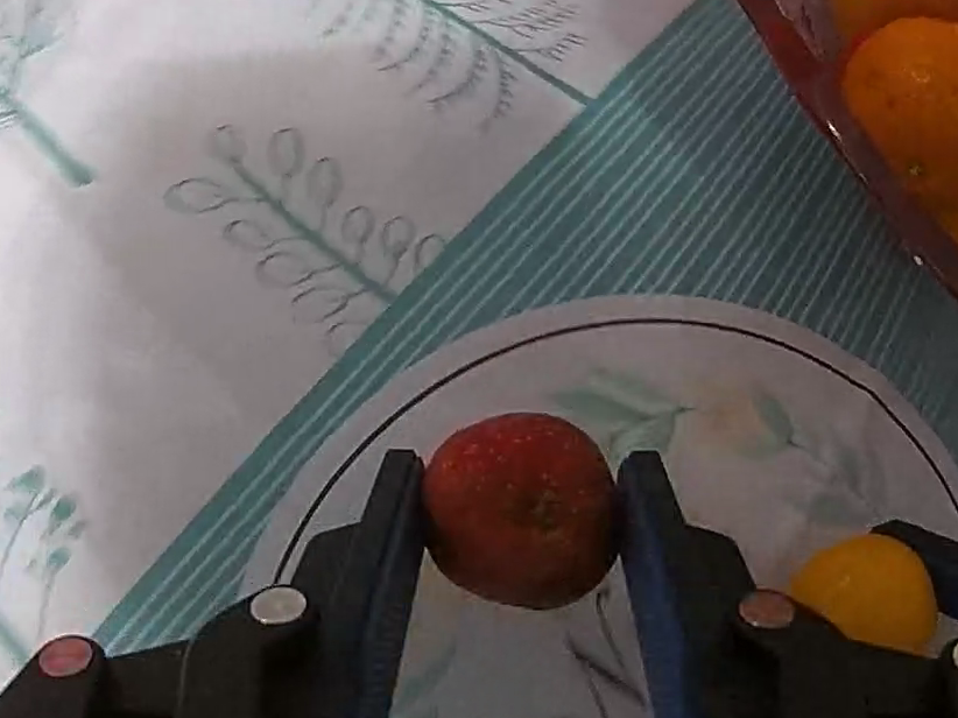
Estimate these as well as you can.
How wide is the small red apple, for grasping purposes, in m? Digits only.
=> 0.030
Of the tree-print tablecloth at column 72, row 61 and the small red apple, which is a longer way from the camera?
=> tree-print tablecloth
